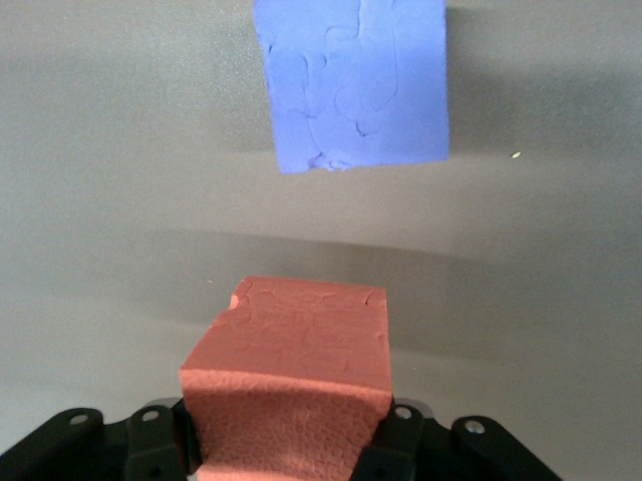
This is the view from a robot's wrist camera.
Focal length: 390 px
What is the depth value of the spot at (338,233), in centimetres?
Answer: 21.5 cm.
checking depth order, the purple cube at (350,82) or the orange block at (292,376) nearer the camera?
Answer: The orange block.
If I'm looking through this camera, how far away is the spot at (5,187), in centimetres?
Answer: 24.0 cm.
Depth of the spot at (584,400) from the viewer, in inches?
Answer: 9.0 in.
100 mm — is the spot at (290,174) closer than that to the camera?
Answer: No.
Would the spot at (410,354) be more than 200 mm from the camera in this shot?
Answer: Yes.
